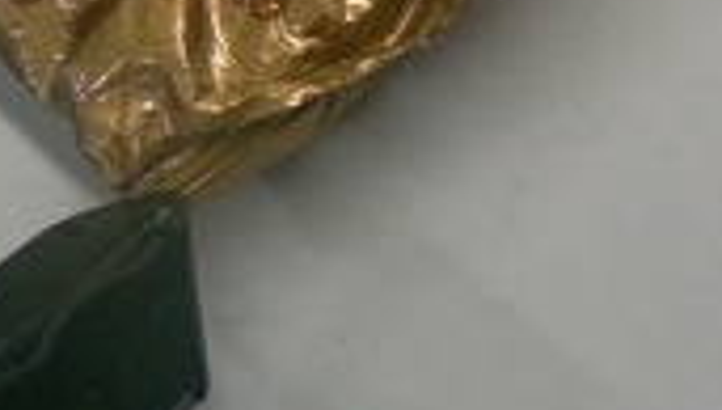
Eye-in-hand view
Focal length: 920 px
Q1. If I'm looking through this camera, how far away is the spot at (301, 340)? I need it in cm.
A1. around 12.3cm

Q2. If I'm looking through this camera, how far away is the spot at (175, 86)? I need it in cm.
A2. around 10.8cm

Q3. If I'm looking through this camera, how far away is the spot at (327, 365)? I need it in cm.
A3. around 12.1cm

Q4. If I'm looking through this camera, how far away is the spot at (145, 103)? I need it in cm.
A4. around 11.0cm

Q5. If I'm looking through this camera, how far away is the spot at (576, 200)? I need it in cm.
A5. around 12.1cm

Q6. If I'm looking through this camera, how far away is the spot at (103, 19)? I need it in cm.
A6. around 11.2cm

